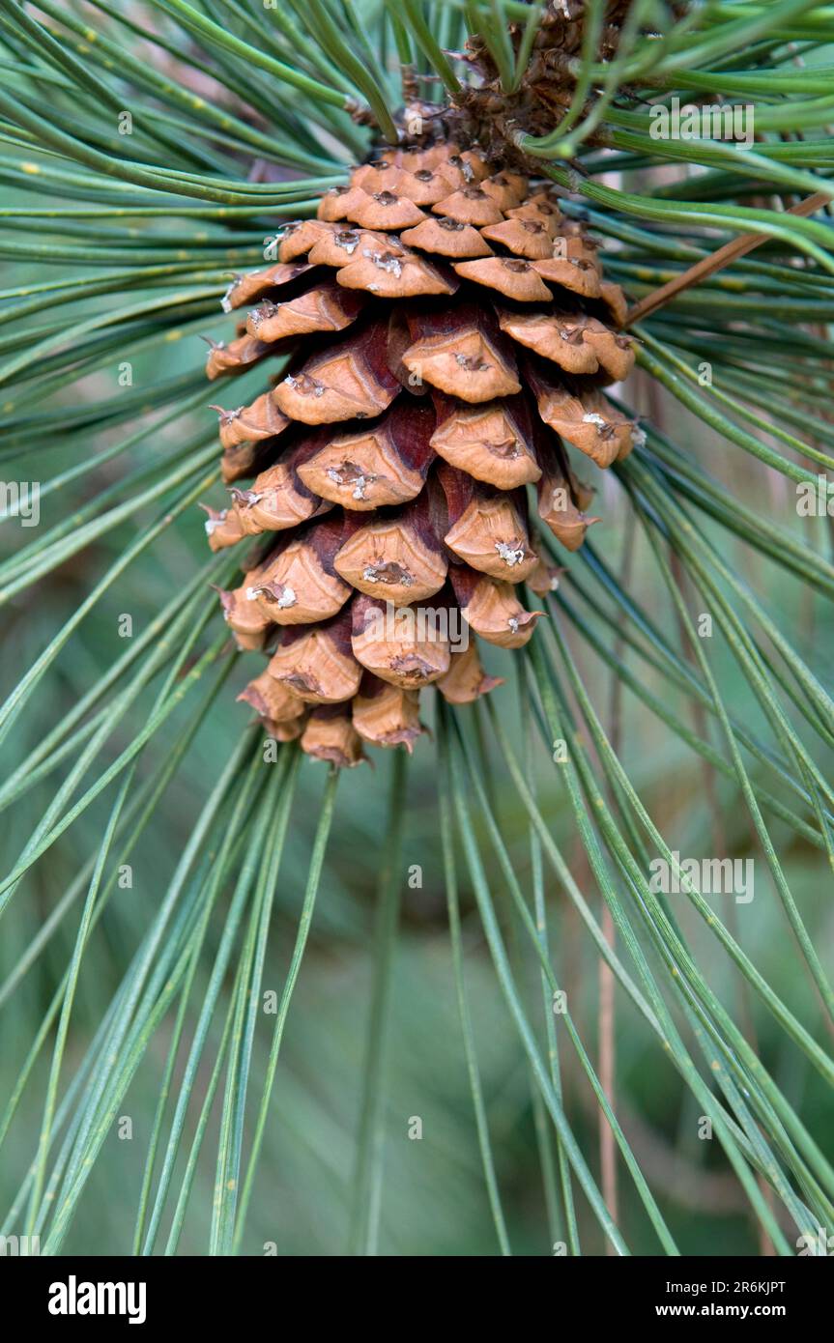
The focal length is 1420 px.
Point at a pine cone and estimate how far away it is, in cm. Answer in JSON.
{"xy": [411, 437], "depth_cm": 21.3}
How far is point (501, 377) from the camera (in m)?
0.204
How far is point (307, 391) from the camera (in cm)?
20.6
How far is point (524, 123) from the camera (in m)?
0.216
